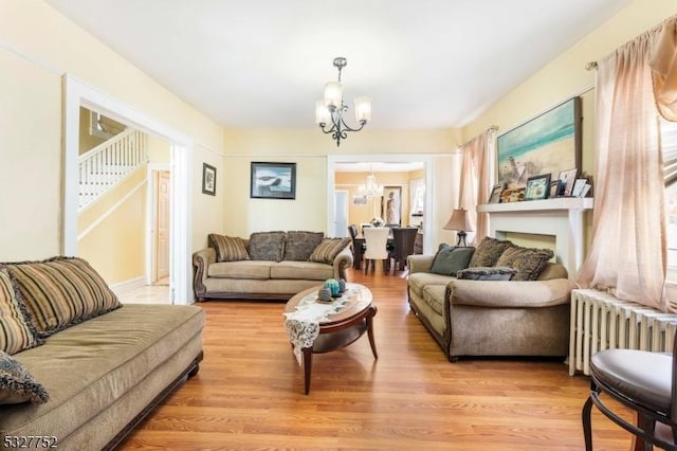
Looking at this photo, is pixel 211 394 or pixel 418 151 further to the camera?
pixel 418 151

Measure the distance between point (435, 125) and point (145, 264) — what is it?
5296 millimetres

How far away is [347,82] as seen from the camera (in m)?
3.58

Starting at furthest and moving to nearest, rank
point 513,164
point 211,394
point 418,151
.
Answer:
point 418,151
point 513,164
point 211,394

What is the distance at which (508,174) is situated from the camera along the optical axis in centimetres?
389

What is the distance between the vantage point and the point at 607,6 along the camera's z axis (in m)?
2.29

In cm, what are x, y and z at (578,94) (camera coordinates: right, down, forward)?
(201, -109, 277)

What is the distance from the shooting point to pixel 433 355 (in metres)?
2.80

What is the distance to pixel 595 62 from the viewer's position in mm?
2521

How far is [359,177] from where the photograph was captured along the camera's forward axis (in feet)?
36.1

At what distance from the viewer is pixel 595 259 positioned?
7.85 ft

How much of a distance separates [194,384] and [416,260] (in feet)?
9.52

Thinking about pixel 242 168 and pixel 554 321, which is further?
pixel 242 168

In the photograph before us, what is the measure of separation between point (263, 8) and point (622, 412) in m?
3.51

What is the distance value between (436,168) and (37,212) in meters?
5.02

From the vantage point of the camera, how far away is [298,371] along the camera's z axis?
8.13 ft

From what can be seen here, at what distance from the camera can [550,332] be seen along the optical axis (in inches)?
103

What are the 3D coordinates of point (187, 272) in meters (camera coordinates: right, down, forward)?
(-2.02, 0.63, 4.43)

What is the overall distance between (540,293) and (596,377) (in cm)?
130

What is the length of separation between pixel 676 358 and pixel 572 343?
167 cm

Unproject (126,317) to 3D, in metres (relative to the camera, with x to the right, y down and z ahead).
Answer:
(-1.34, 0.58, 2.09)

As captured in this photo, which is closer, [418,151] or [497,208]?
[497,208]

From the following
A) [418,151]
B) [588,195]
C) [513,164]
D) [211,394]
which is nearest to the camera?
[211,394]
